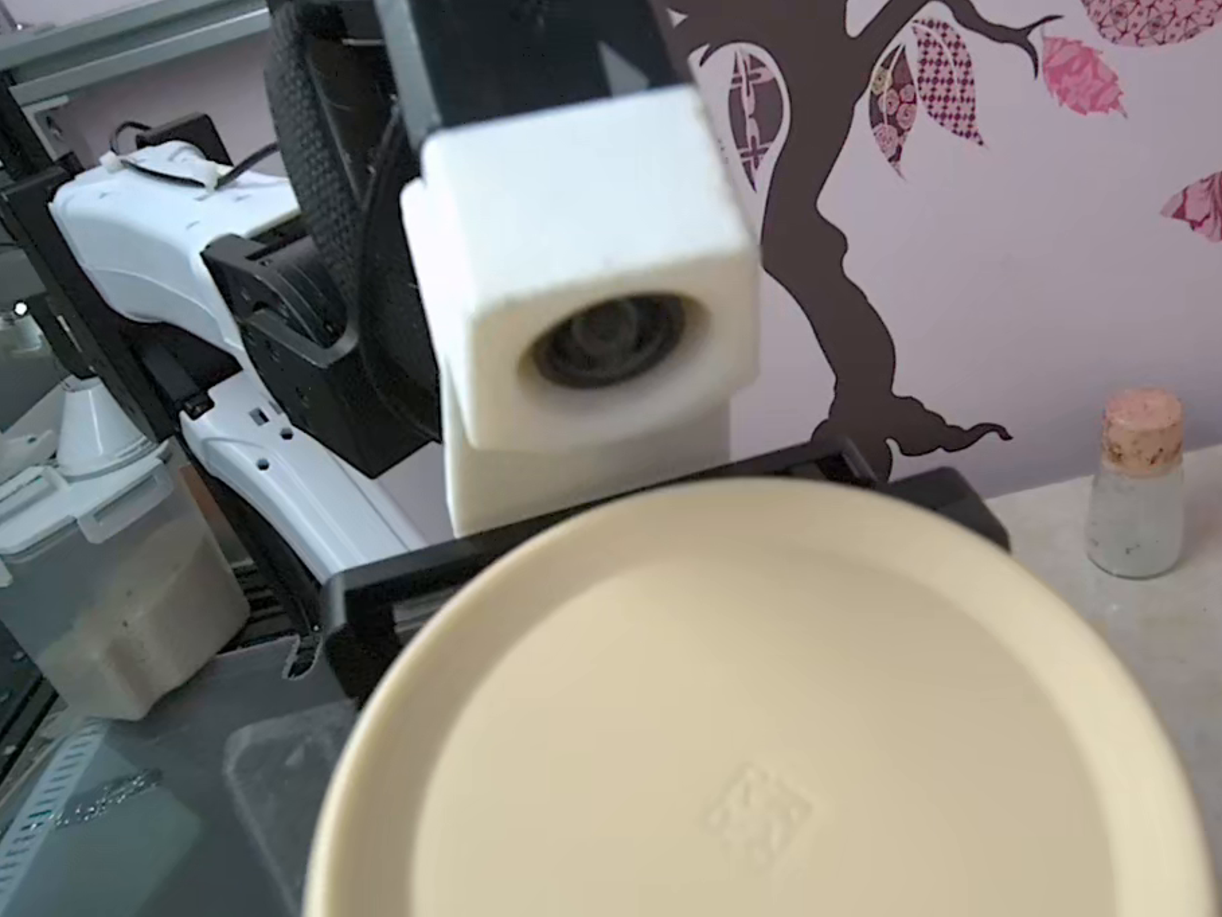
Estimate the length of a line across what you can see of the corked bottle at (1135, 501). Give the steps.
True size ≈ 12.2 cm
Opposite edges: (1135, 389), (1135, 577)
Size in pixels = 577 - 389 = 188 px
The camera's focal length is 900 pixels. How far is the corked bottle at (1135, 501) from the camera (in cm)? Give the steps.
Distance from the camera = focal length * true size / size in pixels = 900 * 12.2 / 188 = 58.4 cm
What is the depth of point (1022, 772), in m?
0.08
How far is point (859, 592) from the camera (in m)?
0.10
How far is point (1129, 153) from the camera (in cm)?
64.6
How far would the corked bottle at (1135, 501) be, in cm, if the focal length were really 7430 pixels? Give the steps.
Distance from the camera = focal length * true size / size in pixels = 7430 * 12.2 / 188 = 482.2 cm
